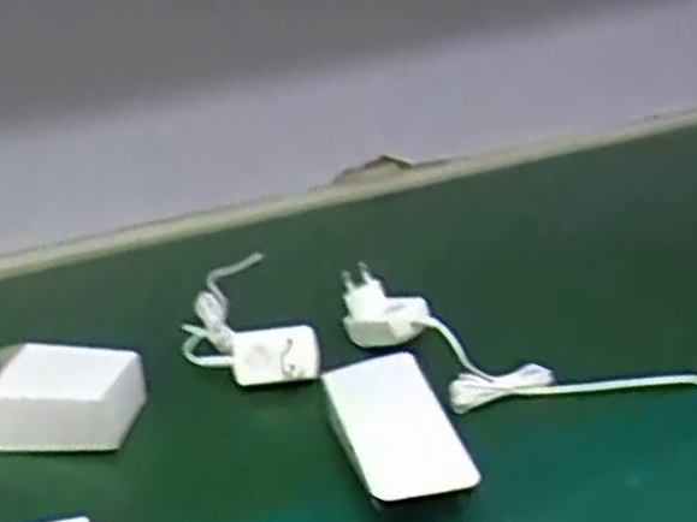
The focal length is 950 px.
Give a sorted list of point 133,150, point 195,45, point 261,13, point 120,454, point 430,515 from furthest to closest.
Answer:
1. point 133,150
2. point 195,45
3. point 261,13
4. point 120,454
5. point 430,515

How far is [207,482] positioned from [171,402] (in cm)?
7.5

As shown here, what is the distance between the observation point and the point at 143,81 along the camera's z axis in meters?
0.897

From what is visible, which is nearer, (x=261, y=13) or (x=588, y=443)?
(x=588, y=443)

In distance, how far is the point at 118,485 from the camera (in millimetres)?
637

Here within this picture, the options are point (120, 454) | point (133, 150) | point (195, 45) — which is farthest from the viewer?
point (133, 150)

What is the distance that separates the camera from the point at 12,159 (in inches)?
39.73

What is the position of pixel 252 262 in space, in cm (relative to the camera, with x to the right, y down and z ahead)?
(-9.1, 0.2, 89.6)

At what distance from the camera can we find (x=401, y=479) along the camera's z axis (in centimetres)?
53.7

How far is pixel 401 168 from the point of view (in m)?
1.058

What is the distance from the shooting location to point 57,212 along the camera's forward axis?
1039 mm

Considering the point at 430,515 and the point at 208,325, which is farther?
the point at 208,325

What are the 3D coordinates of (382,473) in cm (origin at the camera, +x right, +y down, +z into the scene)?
(1.9, 12.1, 54.2)

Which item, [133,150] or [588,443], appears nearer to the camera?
[588,443]

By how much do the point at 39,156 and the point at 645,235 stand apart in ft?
2.136

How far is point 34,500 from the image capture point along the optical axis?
632 mm

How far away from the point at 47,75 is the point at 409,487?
597mm

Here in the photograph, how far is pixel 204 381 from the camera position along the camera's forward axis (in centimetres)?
71.1

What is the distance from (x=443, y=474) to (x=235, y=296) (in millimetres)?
356

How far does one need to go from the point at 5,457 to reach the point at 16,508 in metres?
0.044

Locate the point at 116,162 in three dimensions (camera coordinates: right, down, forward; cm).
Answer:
(-24.4, -10.3, 99.1)

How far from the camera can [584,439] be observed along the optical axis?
0.631m

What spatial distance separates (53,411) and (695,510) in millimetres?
426
